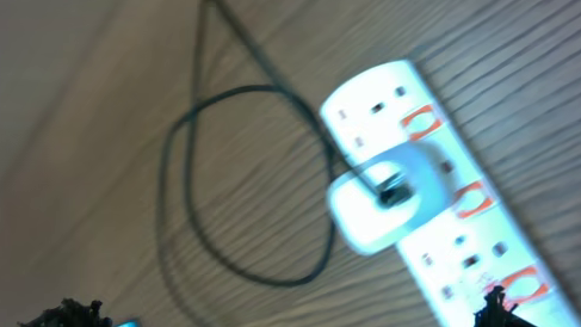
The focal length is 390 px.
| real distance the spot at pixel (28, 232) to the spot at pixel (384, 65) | 0.634m. |
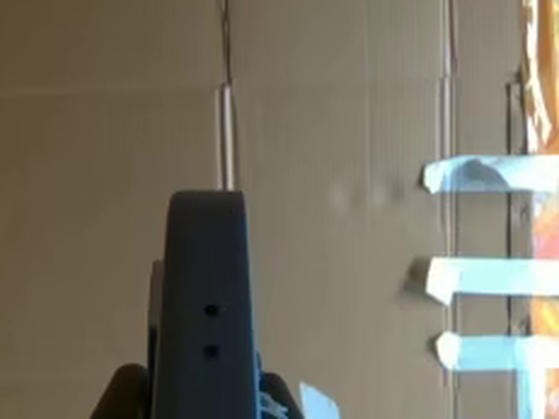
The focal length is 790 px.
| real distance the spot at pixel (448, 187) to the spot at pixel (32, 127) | 0.558m. |
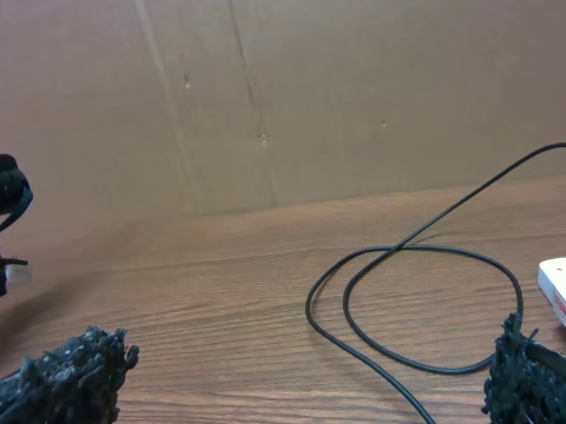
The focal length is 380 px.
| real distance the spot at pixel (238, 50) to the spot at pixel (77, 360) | 0.569m. |
